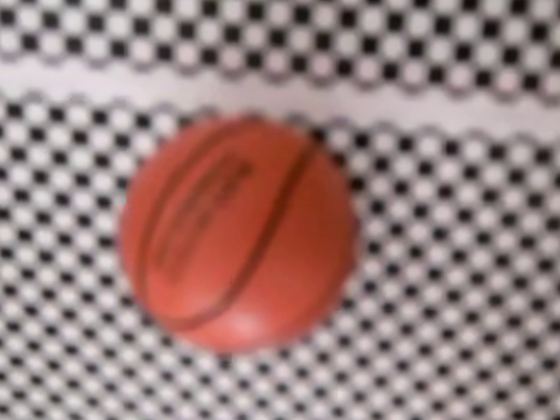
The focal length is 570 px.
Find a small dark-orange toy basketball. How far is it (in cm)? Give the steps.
Pixel: (241, 219)
Endpoints: (120, 234), (355, 234)
Size in pixels = 355 - 120 = 235 px
Physical size ≈ 5.6 cm
Distance from the camera = focal length × physical size / size in pixels = 570 × 5.6 / 235 = 13.6 cm
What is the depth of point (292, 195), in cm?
13.1
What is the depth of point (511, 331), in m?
0.20
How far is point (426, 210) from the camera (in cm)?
18.9
